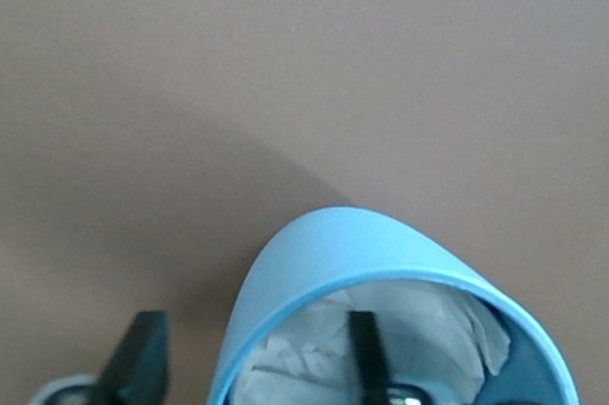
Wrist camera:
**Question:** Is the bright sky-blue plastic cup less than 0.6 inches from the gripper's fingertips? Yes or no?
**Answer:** No

